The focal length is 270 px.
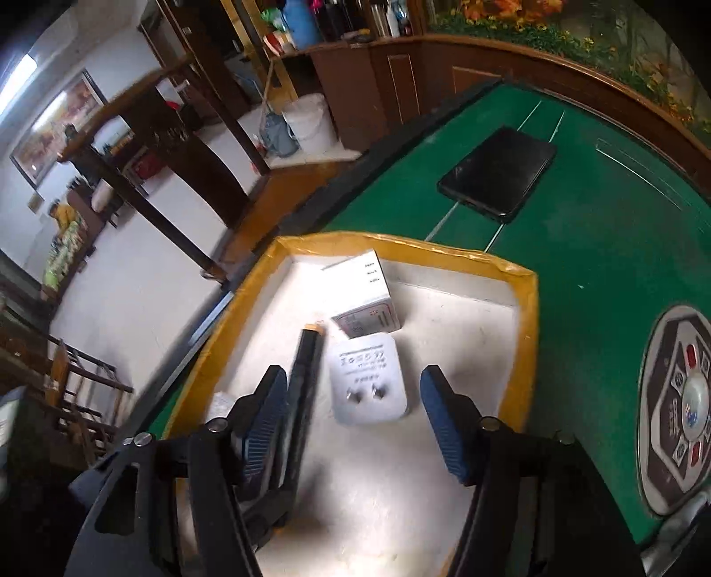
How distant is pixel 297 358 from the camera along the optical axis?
6.79 inches

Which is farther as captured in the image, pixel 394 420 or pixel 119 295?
pixel 119 295

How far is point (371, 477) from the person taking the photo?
0.451ft

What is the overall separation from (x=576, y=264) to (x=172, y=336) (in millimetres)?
1671

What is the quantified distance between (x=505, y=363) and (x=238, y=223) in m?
0.735

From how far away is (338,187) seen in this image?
251mm

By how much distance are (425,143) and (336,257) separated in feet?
0.626

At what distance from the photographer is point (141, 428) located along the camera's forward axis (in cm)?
18.1

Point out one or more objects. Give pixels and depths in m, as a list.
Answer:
- white charger [371, 381]: 0.144 m
- small white carton [366, 292]: 0.145 m

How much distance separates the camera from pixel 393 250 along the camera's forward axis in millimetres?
164

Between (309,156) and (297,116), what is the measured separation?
12.17 inches

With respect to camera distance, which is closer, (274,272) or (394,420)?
(394,420)

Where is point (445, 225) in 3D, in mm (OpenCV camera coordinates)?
(75, -61, 210)

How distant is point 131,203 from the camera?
412 mm

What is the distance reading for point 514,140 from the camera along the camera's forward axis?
0.234 meters

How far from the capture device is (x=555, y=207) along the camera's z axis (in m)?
0.192

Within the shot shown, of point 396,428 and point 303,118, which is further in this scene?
point 303,118

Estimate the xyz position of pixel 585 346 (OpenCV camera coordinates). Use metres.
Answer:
(0.160, 0.032, 0.137)
